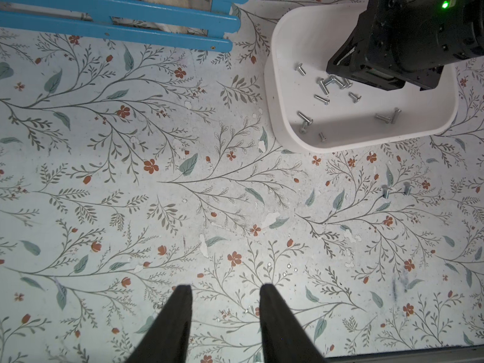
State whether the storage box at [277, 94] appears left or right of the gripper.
right
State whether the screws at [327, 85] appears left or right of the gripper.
right
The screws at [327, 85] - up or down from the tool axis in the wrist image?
up
